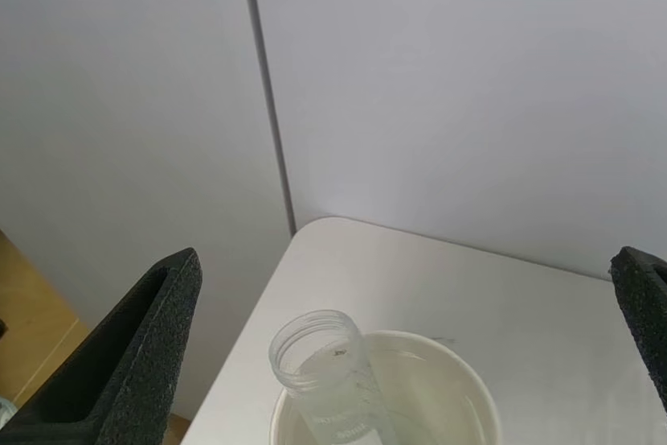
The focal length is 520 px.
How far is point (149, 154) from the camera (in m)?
0.40
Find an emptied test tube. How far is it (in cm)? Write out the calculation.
Position in the image: (317, 348)
Edge pixels: (317, 440), (382, 402)
Size in pixels = sqrt((382 - 317)^2 + (440 - 402)^2) = 75 px
Actual size: about 2.9 cm
Depth = focal length * actual size / size in pixels = 520 * 2.9 / 75 = 20.1 cm
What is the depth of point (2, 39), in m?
0.35
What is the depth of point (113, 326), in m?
0.09
